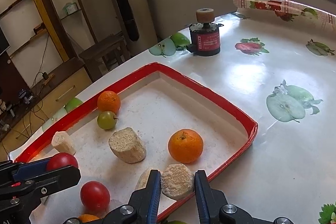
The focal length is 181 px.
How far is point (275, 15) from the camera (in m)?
0.390
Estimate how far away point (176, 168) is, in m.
0.118
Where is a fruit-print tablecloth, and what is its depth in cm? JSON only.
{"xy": [288, 132], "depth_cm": 19.2}
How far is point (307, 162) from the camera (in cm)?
16.3
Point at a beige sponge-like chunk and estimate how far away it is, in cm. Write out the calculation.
Position in the image: (176, 181)
Endpoints: (177, 163), (177, 200)
Span in pixels = 200 − 163 = 37 px
Real span ≈ 2.5 cm
Depth = focal length × real span / span in pixels = 181 × 2.5 / 37 = 12.2 cm
